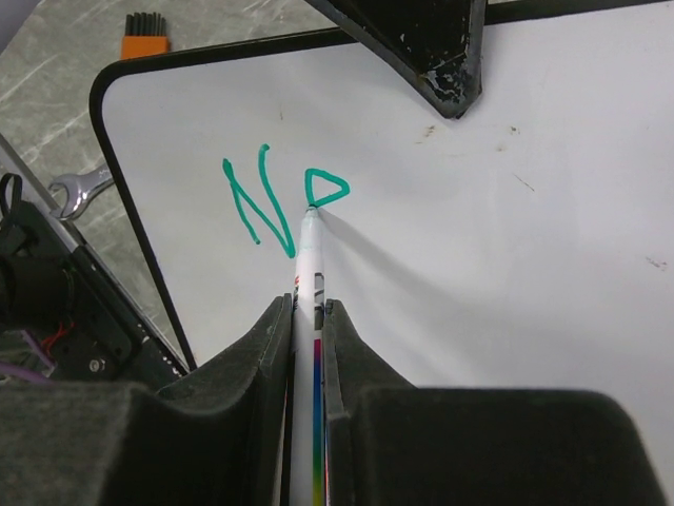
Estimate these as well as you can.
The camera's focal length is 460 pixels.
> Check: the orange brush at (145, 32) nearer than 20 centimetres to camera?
No.
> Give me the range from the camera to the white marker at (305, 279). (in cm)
15.0 centimetres.
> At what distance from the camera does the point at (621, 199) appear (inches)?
6.1 inches.
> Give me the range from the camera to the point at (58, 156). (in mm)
439 millimetres.
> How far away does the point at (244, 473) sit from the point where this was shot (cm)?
6.3 centimetres.
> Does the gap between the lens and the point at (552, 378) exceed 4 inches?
Yes.
